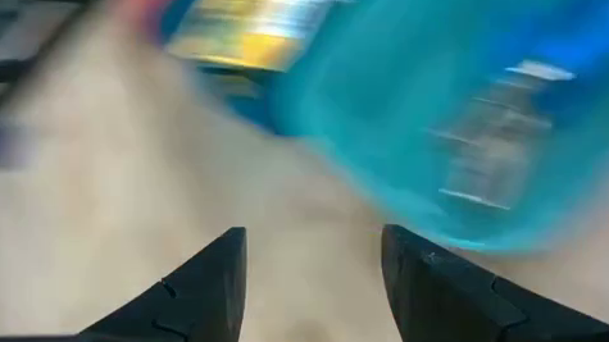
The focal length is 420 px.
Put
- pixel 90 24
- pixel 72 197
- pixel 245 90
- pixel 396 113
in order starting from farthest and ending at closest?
1. pixel 90 24
2. pixel 72 197
3. pixel 245 90
4. pixel 396 113

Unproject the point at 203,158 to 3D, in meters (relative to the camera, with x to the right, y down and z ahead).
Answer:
(-0.085, -0.011, 0.347)

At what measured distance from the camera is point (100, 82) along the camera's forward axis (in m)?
0.48

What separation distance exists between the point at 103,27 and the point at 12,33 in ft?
0.51

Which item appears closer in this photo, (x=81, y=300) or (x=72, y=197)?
(x=81, y=300)

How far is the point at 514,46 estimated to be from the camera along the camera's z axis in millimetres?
244

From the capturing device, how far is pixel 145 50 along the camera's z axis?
45.8cm

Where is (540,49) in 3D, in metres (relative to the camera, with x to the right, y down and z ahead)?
(0.126, -0.065, 0.231)

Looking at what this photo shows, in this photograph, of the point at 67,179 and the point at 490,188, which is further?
the point at 67,179

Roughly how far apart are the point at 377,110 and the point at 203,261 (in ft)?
0.68

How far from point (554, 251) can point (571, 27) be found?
0.12 m

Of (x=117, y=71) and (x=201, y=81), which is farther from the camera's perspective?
(x=117, y=71)

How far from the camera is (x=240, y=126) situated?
13.44 inches

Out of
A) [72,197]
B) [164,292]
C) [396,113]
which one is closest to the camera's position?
[164,292]

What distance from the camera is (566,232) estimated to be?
21.1 cm

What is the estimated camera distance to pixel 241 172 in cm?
32.1

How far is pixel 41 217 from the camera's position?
426 mm

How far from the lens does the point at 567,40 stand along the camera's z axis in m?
0.22

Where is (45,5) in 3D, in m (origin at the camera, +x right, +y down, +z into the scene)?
(-0.365, -0.233, 0.574)

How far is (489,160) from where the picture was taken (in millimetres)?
228

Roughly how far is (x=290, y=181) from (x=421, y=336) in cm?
21.4

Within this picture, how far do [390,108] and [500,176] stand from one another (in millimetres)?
79

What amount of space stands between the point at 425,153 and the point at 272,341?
14.6cm
